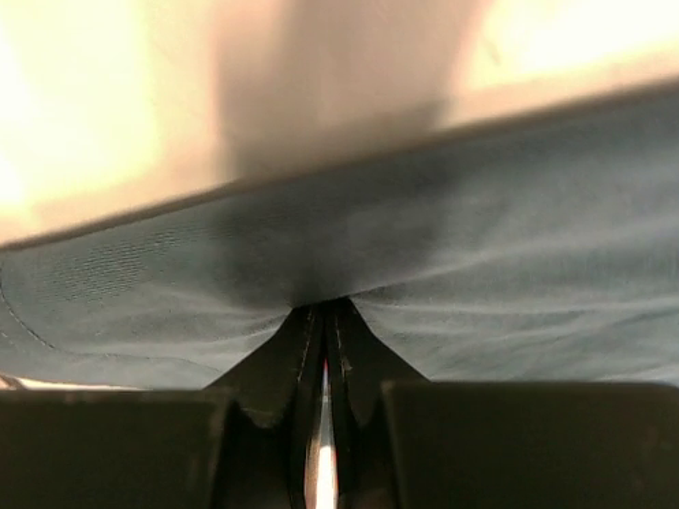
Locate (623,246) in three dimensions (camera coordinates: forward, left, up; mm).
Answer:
(117, -61, 2)

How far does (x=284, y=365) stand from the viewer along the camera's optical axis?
9.2 cm

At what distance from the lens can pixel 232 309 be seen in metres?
0.133

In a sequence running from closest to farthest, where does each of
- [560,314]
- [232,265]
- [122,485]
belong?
[122,485] < [232,265] < [560,314]

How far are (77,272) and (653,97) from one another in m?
0.124

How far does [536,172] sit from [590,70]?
0.075ft

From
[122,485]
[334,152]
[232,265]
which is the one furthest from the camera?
[232,265]

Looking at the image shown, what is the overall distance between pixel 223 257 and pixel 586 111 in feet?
0.254

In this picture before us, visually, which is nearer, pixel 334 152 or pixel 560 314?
pixel 334 152

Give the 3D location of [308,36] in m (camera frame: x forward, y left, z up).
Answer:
(0.076, 0.005, 0.032)

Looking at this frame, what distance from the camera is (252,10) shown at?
0.072 meters

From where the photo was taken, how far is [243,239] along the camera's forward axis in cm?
11.6

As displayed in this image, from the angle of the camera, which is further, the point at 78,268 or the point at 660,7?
the point at 78,268

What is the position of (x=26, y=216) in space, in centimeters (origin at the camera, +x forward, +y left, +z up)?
(11.6, 6.9, 0.8)

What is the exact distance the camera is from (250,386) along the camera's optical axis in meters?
0.080

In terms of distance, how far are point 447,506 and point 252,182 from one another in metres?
0.081

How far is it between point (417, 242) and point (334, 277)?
0.071ft

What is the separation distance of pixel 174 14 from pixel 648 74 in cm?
7.2

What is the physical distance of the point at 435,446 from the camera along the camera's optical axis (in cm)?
3.7

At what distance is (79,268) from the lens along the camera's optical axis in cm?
12.5

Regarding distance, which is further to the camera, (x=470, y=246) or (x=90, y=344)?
(x=90, y=344)

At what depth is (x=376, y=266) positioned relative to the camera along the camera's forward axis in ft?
0.399

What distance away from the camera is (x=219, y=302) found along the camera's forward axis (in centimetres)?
12.9
